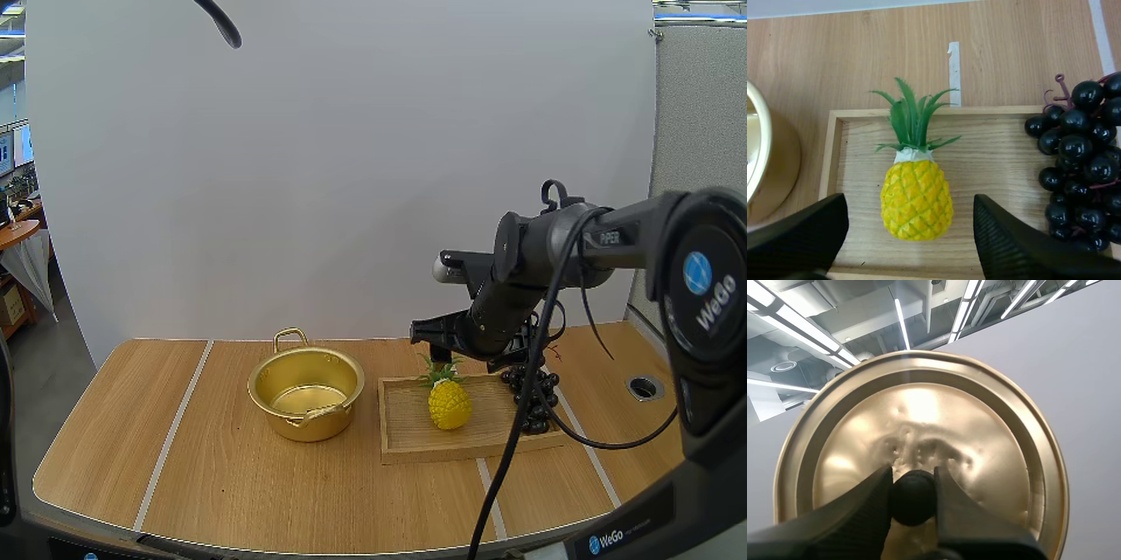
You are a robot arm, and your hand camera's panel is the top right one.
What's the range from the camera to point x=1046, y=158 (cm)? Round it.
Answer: Depth: 22 cm.
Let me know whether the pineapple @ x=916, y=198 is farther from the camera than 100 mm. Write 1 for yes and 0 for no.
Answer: 1
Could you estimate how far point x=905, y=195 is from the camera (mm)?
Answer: About 164 mm.
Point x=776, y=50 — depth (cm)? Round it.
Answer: 29 cm from the camera.
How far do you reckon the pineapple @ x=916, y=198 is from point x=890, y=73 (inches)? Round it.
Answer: That's roughly 6 in.
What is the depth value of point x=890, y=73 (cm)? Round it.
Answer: The depth is 26 cm.
